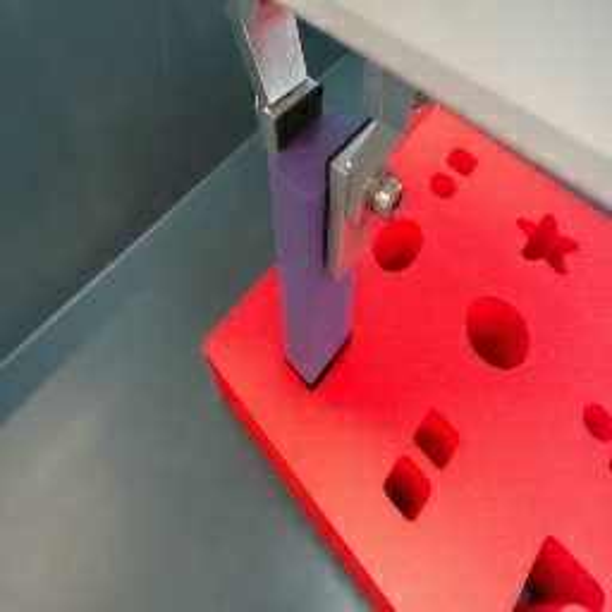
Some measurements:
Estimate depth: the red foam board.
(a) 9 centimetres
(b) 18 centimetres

(b)

